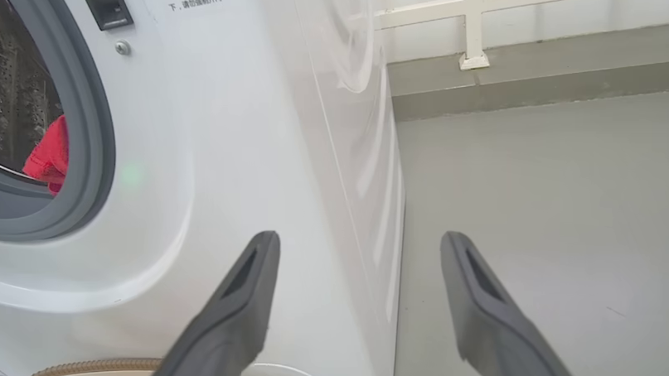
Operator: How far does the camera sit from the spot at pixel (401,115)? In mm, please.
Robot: It's about 996 millimeters away.
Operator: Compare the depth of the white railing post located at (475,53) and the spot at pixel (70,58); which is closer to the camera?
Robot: The spot at pixel (70,58) is nearer.
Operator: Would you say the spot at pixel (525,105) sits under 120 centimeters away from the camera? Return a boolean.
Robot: True
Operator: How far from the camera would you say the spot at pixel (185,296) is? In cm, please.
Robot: 34.3 centimeters from the camera.
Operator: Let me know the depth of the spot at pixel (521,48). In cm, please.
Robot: Looks like 106.1 centimeters.
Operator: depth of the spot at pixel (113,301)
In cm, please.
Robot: It's about 36.8 centimeters away.
